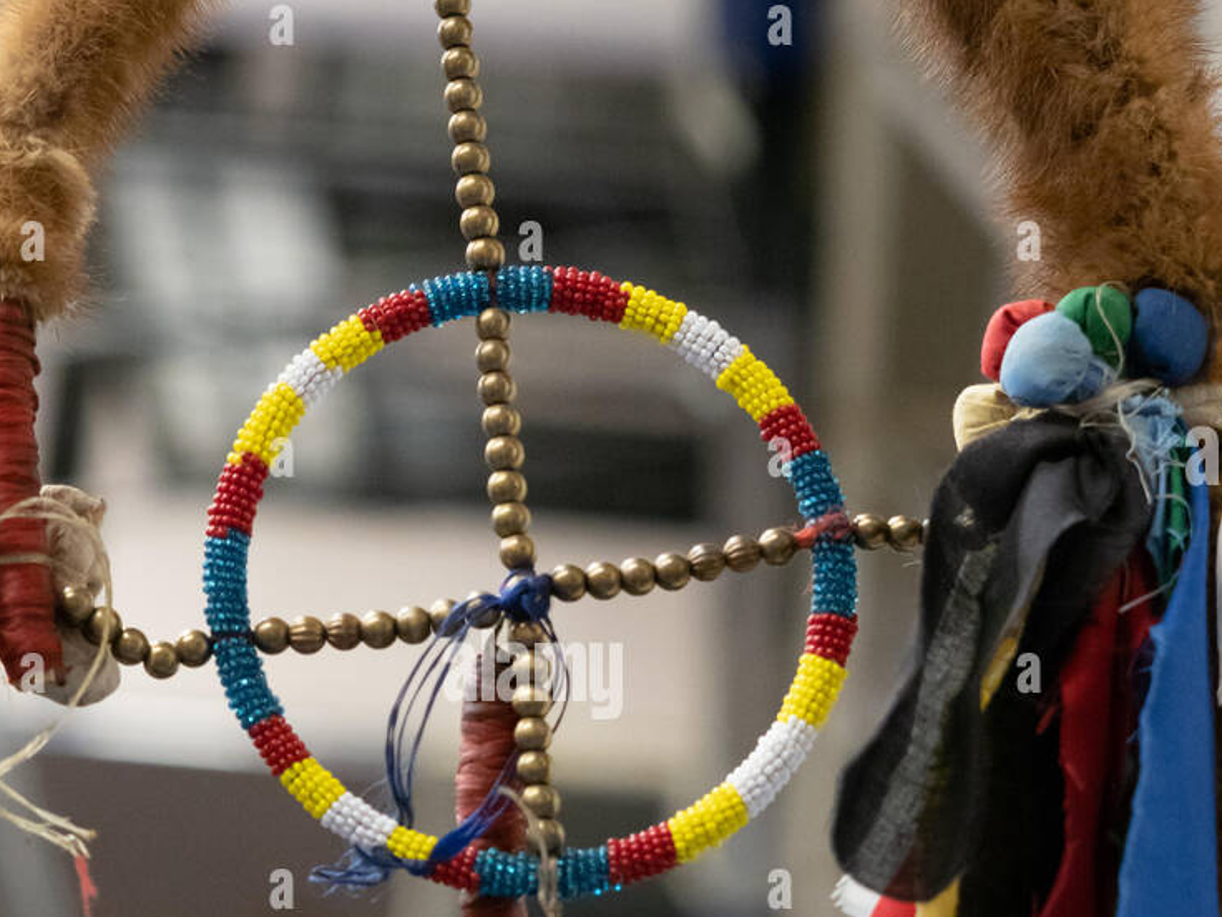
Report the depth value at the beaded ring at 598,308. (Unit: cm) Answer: Somewhere near 47.8 cm.
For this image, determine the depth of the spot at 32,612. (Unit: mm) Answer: About 449 mm from the camera.
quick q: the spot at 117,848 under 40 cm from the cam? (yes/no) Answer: no
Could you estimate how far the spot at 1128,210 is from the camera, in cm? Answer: Its depth is about 47.1 cm.
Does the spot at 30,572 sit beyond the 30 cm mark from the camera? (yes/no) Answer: yes
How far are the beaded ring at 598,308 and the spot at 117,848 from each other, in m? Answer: About 0.268 m apart.
